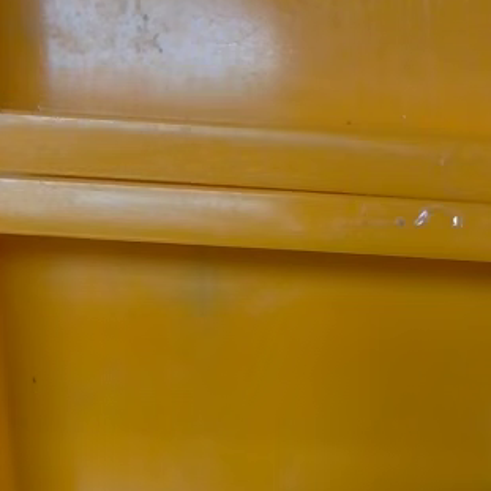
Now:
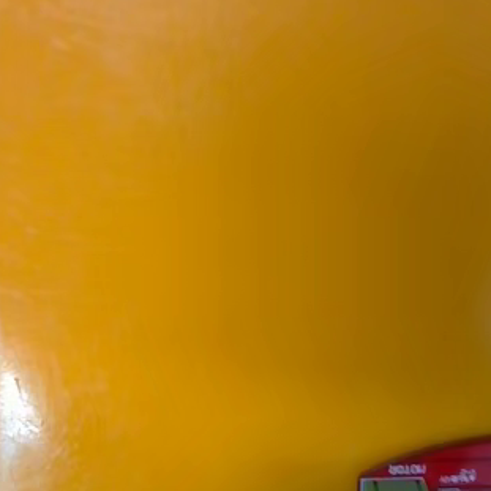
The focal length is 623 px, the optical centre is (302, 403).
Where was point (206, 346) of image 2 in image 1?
[457, 446]
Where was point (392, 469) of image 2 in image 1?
out of view
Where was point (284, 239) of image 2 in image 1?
[484, 403]
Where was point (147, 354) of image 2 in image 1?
[436, 452]
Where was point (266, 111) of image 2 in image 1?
[475, 366]
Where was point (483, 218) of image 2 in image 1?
out of view
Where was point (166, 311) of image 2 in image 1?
[443, 434]
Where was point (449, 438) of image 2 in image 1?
out of view
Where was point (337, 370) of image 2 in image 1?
out of view
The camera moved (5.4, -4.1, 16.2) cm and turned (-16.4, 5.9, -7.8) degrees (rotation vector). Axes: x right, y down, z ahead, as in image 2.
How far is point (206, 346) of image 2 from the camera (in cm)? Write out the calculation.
In image 1: (457, 446)
Lens distortion: small
With the camera's turn undone = (457, 446) rotated by (16.4, -5.9, 7.8) degrees = (397, 283)
Disparity in x = 397 − 206 = 191 px
Pixels from centre = 397 − 302 = 95 px
Depth = (focal length × move right − pixels from centre × move ahead) ÷ disparity = (623 × 5.4 − 95 × 16.2) ÷ 191 = (3364.2 − 1539) ÷ 191 = 1825.2 ÷ 191 = 9.6 cm
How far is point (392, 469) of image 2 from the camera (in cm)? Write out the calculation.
In image 1: out of view, so can't triangulate
Depth by eye ≈ 10.6 cm
